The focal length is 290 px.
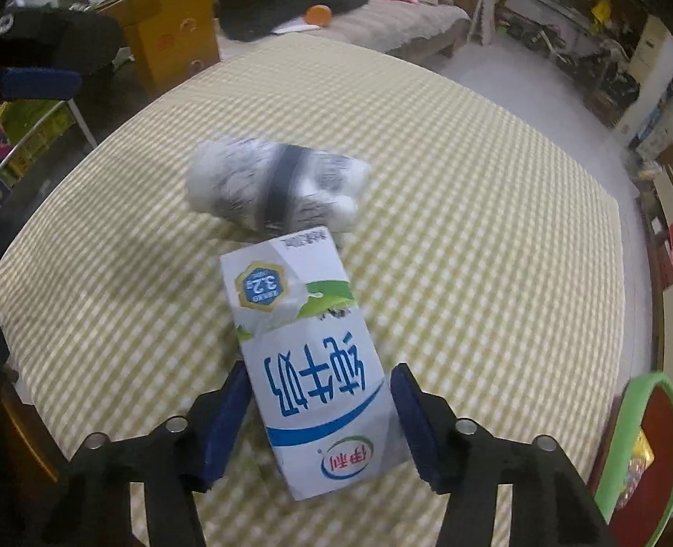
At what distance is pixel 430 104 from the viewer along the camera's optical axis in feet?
0.817

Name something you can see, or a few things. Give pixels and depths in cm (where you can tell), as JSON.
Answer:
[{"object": "green-rimmed red bin", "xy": [654, 452]}, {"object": "milk carton", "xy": [308, 361], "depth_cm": 9.6}]

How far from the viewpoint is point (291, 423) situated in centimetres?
8.9

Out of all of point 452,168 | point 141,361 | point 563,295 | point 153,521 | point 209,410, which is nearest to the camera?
point 153,521

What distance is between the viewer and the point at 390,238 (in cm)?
16.9

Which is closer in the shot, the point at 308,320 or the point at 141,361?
the point at 308,320

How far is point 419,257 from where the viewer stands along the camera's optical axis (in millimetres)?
166

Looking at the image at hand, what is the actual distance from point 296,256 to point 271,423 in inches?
2.32

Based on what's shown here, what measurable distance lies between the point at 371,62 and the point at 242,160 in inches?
11.14

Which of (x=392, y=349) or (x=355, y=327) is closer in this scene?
(x=355, y=327)

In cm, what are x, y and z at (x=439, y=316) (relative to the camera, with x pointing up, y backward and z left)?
(-2.2, -15.0, -5.6)

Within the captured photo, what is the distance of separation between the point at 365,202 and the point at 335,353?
0.111 m

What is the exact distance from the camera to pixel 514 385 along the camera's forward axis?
0.136 meters

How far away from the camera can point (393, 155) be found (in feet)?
0.668

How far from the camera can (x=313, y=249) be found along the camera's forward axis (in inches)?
4.12

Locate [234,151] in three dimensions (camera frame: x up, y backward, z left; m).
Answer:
(0.054, -0.114, 0.043)

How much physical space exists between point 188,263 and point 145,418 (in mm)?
89

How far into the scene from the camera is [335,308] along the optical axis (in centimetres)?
10.1
